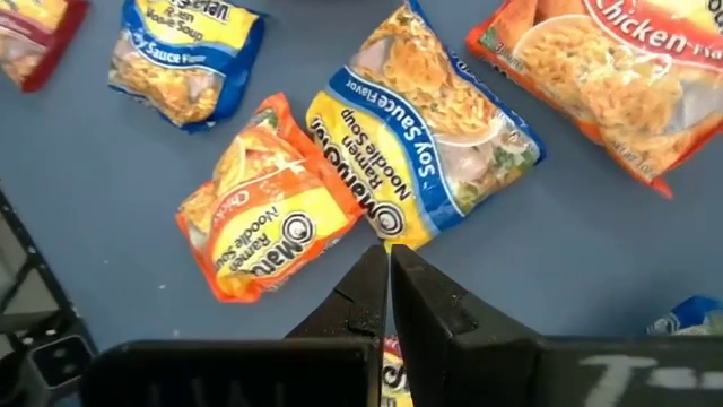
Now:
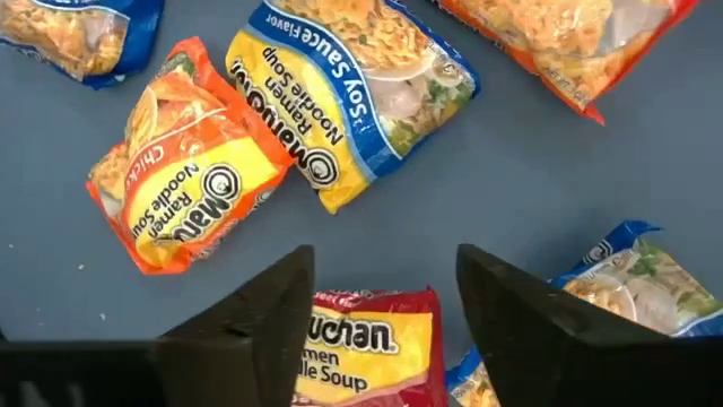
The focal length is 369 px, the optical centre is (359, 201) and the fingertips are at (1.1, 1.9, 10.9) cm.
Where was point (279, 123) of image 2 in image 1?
[352, 177]
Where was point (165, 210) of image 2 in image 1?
[246, 248]
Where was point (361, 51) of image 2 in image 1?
[432, 117]
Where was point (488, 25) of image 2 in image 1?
[555, 98]
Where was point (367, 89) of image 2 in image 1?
[436, 152]
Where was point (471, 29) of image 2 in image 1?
[537, 100]
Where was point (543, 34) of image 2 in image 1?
[611, 111]
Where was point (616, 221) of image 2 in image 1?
[683, 294]
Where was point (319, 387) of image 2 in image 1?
out of view
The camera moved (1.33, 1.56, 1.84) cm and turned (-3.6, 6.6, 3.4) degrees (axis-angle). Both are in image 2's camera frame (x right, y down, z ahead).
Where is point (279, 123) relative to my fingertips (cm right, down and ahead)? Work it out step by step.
In image 1: (352, 177)
Lens distortion: small
Corrected for the turn = (352, 177) rotated by (3.6, -6.6, -3.4) degrees = (307, 155)
Parallax in y = 155 − 123 = 32 px
Pixels from centre = 155 − 201 = -46 px
Depth = (focal length × move down − pixels from centre × move ahead) / parallax = (369 × 1.56 − (-46) × 1.84) / 32 = (575.64 − (-84.64)) / 32 = 660.28 / 32 = 20.6 cm
Right of the camera = (x − centre x) × depth / focal length = (279 − 359) × 20.6 / 369 = -4.5 cm
Down from the camera = (y − centre y) × depth / focal length = (123 − 201) × 20.6 / 369 = -4.4 cm
From the fingertips = (right, down, depth) − fingertips = (-4.5, -4.4, 20.6) − (1.1, 1.9, 10.9) = (-5.6, -6.3, 9.7) cm
Between the fingers? no
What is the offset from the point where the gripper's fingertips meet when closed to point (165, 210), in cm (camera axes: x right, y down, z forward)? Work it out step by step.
In image 1: (246, 248)
Lens distortion: small
Corrected for the turn = (246, 248) rotated by (3.6, -6.6, -3.4) degrees = (201, 234)
Parallax in x = 201 − 165 = 36 px
Pixels from centre = 201 − 359 = -158 px
Depth = (focal length × move right − pixels from centre × move ahead) / parallax = (369 × 1.33 − (-158) × 1.84) / 36 = (490.77 − (-290.72)) / 36 = 781.49 / 36 = 21.7 cm
Right of the camera = (x − centre x) × depth / focal length = (165 − 359) × 21.7 / 369 = -11.4 cm
Down from the camera = (y − centre y) × depth / focal length = (210 − 201) × 21.7 / 369 = 0.5 cm
From the fingertips = (right, down, depth) − fingertips = (-11.4, 0.5, 21.7) − (1.1, 1.9, 10.9) = (-12.5, -1.4, 10.8) cm
Between the fingers? no
